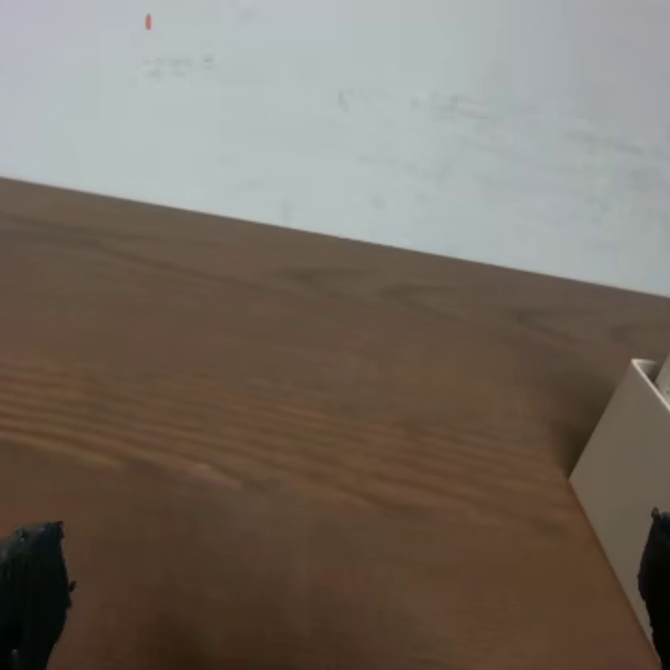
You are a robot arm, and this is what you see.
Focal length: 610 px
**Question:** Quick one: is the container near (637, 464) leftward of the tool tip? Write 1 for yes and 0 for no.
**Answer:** 0

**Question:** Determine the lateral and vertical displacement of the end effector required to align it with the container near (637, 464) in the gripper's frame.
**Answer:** 14.9cm to the right, 12.0cm down

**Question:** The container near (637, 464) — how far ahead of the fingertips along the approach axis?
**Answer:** Around 17.4cm

